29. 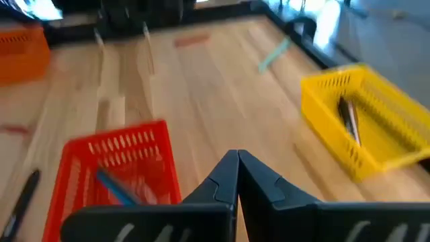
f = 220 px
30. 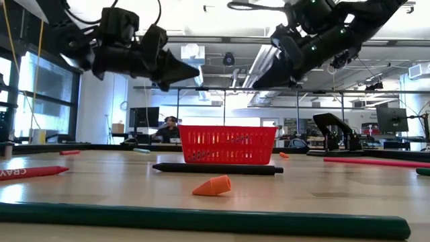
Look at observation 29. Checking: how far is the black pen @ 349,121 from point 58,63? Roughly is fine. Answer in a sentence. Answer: The straight-line distance between the black pen @ 349,121 and point 58,63 is 0.56 meters.
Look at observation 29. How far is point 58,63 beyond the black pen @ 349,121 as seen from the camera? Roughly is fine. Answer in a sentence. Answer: How much farther point 58,63 is than the black pen @ 349,121 from the camera: 0.13 meters.
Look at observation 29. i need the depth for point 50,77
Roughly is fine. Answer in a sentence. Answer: The estimated depth of point 50,77 from the camera is 0.42 meters.
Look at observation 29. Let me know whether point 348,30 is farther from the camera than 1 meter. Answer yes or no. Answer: Yes
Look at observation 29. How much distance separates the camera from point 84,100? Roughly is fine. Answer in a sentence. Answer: The distance from the camera to point 84,100 is 0.37 meters.
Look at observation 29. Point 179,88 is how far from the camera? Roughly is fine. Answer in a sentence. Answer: The camera is separated from point 179,88 by 0.39 meters.
